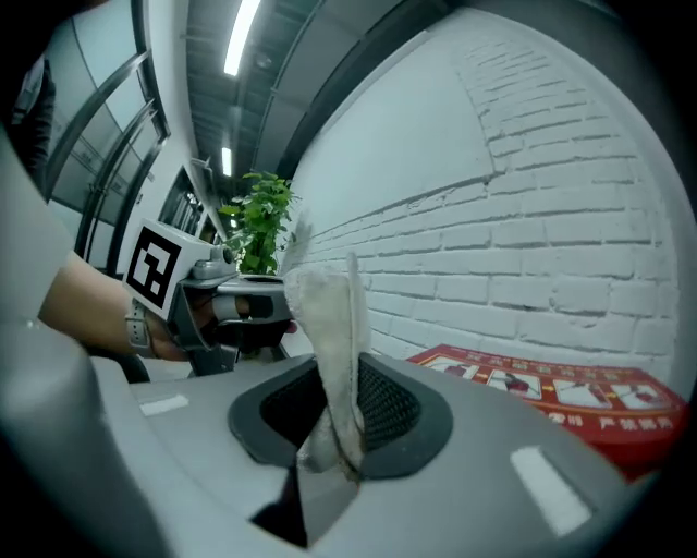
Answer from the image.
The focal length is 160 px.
If I'm looking through this camera, how far away is the surface at (475, 360)?
a. 3.4 inches
b. 7.5 inches
c. 16.2 inches
d. 35.2 inches
b
If I'm looking through this camera, how far away is the cloth seen at (327, 316)?
a. 5.9 inches
b. 3.8 inches
b
If I'm looking through this camera, how far away is the surface at (400, 180)?
a. 4.7 inches
b. 21.8 inches
c. 2.2 inches
d. 10.2 inches
b
